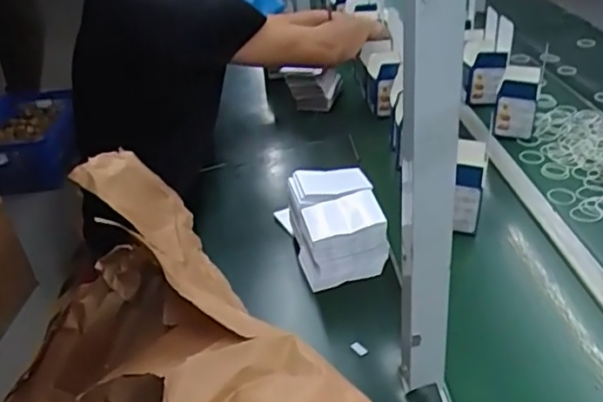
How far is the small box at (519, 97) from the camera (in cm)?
119.3
